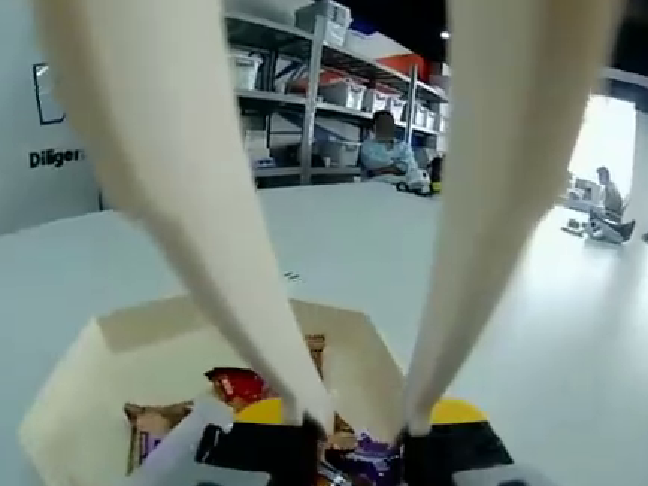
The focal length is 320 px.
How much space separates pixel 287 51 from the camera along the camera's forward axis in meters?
2.433

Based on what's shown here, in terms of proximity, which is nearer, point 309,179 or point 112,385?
point 112,385

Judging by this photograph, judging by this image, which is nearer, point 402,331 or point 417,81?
point 402,331

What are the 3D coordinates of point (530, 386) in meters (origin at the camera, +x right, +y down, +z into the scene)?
(0.145, 0.102, 0.172)

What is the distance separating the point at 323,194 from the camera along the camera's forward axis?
892 mm

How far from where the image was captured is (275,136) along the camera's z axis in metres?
2.730

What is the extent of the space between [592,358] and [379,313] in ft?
0.679

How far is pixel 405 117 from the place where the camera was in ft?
10.411

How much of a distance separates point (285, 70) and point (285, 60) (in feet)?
0.377

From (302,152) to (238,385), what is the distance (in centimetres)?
231.4

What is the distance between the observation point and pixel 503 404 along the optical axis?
159 millimetres

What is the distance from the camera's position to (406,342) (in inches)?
9.17

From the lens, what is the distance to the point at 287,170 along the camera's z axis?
230.6 centimetres

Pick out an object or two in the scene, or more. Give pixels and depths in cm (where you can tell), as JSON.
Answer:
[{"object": "snacks", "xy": [241, 388], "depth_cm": 14.4}, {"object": "box", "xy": [76, 398]}]

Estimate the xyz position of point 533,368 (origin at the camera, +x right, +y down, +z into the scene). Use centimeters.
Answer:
(16.0, 9.7, 19.0)

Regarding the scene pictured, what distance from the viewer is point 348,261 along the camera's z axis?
398 millimetres

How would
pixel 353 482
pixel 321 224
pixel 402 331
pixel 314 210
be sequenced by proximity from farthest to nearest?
pixel 314 210 > pixel 321 224 > pixel 402 331 > pixel 353 482

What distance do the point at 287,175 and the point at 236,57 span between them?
1026 millimetres
